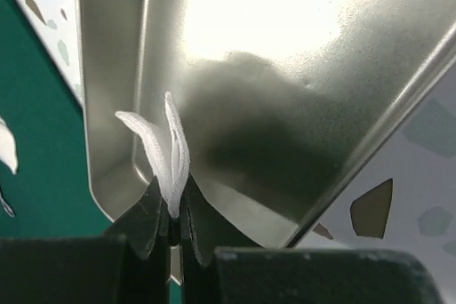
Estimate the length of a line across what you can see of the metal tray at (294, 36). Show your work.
True span ~ 10.8 cm
Edges: (84, 82), (435, 82)
Apparent span = 435 - 84 = 351 px
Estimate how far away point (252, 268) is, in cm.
3.2
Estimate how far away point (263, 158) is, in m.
0.124
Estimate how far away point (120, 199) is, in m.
0.175
